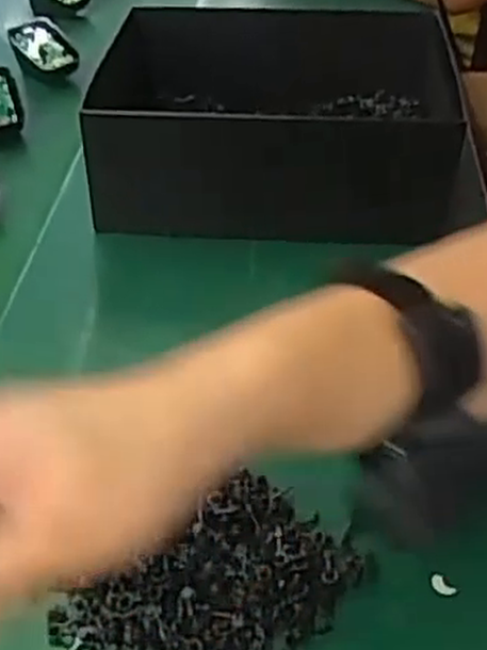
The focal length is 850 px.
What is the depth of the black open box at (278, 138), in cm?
61.4
